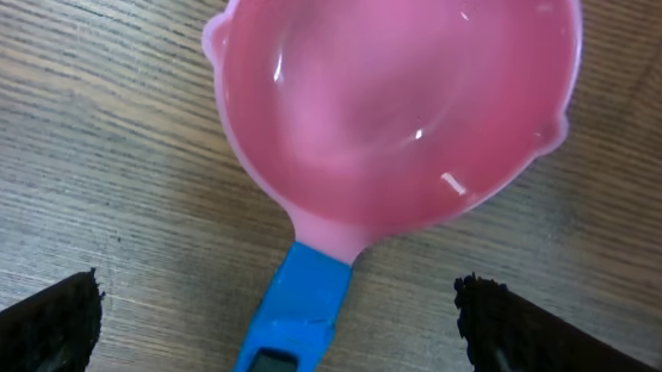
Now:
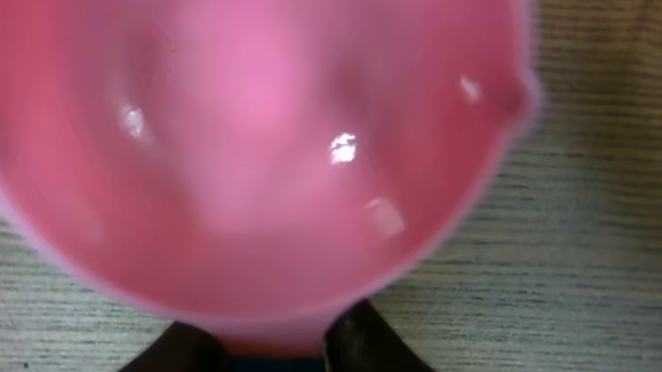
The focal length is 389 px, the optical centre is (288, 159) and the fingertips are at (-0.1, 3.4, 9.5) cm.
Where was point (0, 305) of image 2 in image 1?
[113, 187]
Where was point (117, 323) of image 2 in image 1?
[199, 222]
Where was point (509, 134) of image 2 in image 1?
[540, 152]
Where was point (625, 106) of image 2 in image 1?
[614, 144]
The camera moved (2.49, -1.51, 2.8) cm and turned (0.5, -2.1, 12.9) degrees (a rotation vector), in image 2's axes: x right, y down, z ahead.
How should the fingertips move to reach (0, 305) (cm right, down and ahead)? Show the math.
Same point in image 1: (113, 187)
Lens distortion: small
With the camera's turn undone = (113, 187) rotated by (-0.5, 2.1, -12.9) degrees = (140, 226)
Disparity in x = 140 - 0 = 140 px
Pixels from centre = 140 - 288 = -148 px
Depth = (focal length × move right - pixels from centre × move ahead) / disparity = (389 × 2.49 - (-148) × 2.8) / 140 = (968.61 - (-414.4)) / 140 = 1383.01 / 140 = 9.9 cm
Right of the camera = (x - centre x) × depth / focal length = (0 - 288) × 9.9 / 389 = -7.3 cm
Down from the camera = (y - centre y) × depth / focal length = (305 - 159) × 9.9 / 389 = 3.7 cm
From the fingertips = (right, down, depth) - fingertips = (-7.3, 3.7, 9.9) - (-0.1, 3.4, 9.5) = (-7.2, 0.3, 0.4) cm
Between the fingers? no
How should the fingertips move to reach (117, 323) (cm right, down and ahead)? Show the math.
Same point in image 1: (199, 222)
Lens distortion: small
With the camera's turn undone = (199, 222) rotated by (-0.5, 2.1, -12.9) degrees = (230, 242)
Disparity in x = 230 - 117 = 113 px
Pixels from centre = 230 - 288 = -58 px
Depth = (focal length × move right - pixels from centre × move ahead) / disparity = (389 × 2.49 - (-58) × 2.8) / 113 = (968.61 - (-162.4)) / 113 = 1131.01 / 113 = 10.0 cm
Right of the camera = (x - centre x) × depth / focal length = (117 - 288) × 10.0 / 389 = -4.4 cm
Down from the camera = (y - centre y) × depth / focal length = (323 - 159) × 10.0 / 389 = 4.2 cm
From the fingertips = (right, down, depth) - fingertips = (-4.4, 4.2, 10.0) - (-0.1, 3.4, 9.5) = (-4.3, 0.8, 0.5) cm
Between the fingers? maybe
